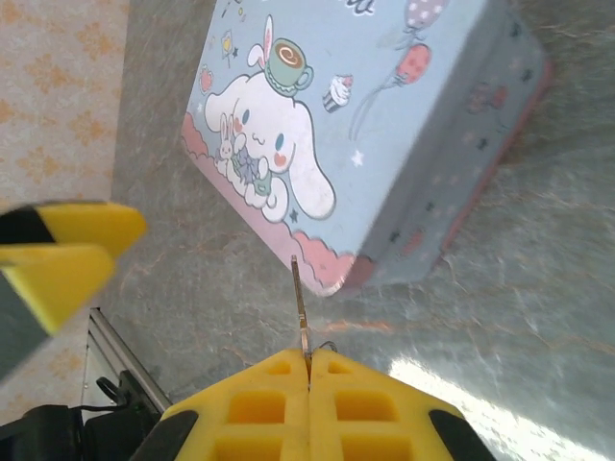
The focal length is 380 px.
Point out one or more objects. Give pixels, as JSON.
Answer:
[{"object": "thin metal key", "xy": [300, 303]}]

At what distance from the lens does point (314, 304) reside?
0.262m

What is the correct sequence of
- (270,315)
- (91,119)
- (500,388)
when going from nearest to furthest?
1. (500,388)
2. (270,315)
3. (91,119)

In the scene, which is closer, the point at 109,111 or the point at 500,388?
the point at 500,388

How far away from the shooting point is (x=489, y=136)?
15.6 centimetres

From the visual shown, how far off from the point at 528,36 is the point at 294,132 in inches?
3.79

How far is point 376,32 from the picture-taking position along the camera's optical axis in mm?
137

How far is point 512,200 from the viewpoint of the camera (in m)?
0.171

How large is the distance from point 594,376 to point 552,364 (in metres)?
0.014

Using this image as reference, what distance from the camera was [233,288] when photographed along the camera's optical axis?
338 millimetres

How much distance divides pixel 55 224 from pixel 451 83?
236 millimetres

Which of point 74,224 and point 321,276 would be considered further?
point 74,224

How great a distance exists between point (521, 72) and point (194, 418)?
15.8cm

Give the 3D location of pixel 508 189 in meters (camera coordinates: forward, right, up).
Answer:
(0.172, 0.091, 0.017)

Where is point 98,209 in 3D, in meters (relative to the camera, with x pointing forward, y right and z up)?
(0.236, -0.135, 0.011)

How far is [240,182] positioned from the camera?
0.199 meters

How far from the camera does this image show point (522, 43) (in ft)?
0.434

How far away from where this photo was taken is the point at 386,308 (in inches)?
8.58
